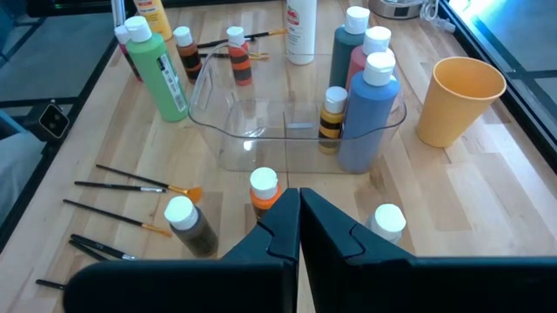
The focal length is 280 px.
Question: Can the hand, opened 2 cm, get around the smooth white cap at column 180, row 212?
Answer: No

Question: In the actual world, the smooth white cap at column 180, row 212 is how far from the white bottle at column 308, row 20?
Answer: 37.9 cm

Question: Which lies at a shorter distance from the camera: the smooth white cap at column 180, row 212 or the white bottle at column 308, row 20?
Answer: The smooth white cap

